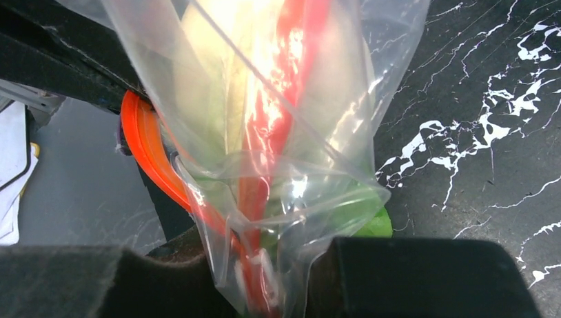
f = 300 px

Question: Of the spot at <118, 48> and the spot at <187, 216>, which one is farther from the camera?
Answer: The spot at <187, 216> is the farther one.

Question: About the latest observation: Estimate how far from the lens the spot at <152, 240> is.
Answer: The depth is 41.3 centimetres.

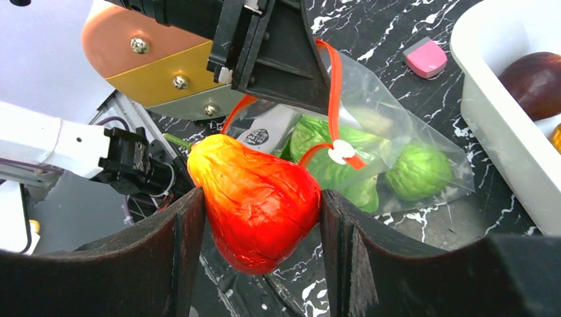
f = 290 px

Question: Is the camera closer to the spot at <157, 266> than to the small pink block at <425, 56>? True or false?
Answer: True.

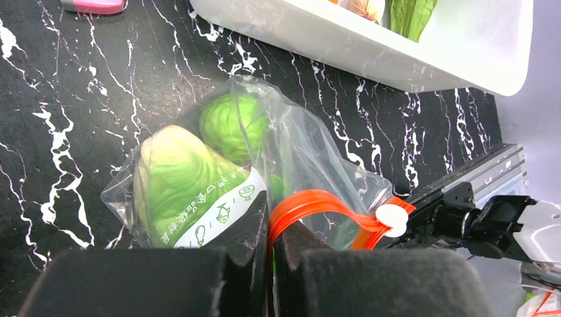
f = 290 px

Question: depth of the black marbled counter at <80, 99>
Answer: It's roughly 28.1 centimetres from the lens.

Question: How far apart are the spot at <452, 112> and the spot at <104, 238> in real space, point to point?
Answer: Roughly 57.4 centimetres in a straight line.

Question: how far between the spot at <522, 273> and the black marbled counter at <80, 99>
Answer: The distance is about 89.4 centimetres.

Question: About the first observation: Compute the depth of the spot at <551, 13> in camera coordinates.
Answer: About 28.1 centimetres from the camera.

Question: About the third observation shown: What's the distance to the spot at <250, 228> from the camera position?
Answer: I'd say 9.3 centimetres.

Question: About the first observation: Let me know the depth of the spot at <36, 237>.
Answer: 54.1 centimetres, roughly.

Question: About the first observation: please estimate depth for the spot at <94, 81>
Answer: Close to 11.1 centimetres.

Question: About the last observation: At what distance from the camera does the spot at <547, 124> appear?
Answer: About 55.3 centimetres from the camera.

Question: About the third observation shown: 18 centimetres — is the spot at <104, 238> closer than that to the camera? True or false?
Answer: False.

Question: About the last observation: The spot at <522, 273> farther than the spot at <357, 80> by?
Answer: It's 21.7 centimetres farther away.

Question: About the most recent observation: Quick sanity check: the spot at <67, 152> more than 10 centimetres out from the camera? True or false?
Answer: True.

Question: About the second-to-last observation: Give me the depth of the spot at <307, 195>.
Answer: The spot at <307, 195> sits about 13.5 centimetres away.

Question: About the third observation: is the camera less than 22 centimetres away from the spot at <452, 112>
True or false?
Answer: False.

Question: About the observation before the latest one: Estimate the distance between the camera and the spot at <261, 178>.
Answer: 13.3 centimetres, roughly.

